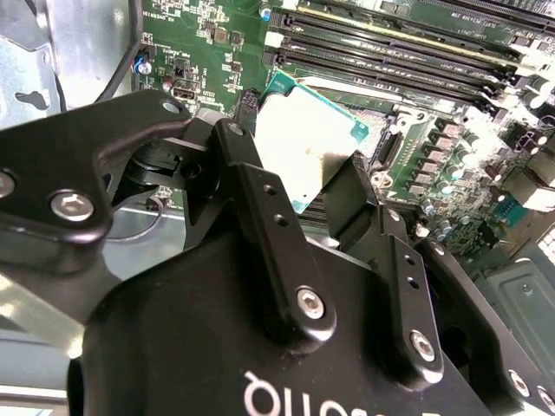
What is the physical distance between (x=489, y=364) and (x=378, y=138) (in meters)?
0.174

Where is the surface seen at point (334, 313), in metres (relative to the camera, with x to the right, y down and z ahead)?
(0.012, 0.022, 0.070)

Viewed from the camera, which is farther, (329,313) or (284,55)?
(284,55)

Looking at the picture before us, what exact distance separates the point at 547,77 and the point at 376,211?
0.179 meters

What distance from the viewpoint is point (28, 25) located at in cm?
14.0

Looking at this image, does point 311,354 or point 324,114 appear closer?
point 311,354

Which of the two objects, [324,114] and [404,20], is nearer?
[324,114]

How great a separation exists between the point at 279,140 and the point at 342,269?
0.074 meters

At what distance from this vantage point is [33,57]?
0.131 meters

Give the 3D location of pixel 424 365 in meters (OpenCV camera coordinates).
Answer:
(0.031, 0.033, 0.070)

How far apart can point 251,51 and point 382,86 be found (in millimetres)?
86

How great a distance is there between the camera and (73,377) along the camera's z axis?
2.41 inches

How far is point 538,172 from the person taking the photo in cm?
24.5

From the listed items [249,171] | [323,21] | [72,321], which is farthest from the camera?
[323,21]

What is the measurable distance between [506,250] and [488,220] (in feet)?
0.092

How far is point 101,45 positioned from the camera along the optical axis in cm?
21.6

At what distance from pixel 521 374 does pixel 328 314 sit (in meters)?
0.065

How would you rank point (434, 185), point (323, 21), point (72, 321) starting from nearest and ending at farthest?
1. point (72, 321)
2. point (323, 21)
3. point (434, 185)

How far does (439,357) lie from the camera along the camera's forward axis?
0.075 meters

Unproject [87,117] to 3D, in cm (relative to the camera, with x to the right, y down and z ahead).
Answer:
(-4.7, -2.3, 8.6)

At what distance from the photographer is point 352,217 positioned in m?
0.138

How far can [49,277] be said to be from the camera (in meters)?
0.063

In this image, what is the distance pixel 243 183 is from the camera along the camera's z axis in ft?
0.299
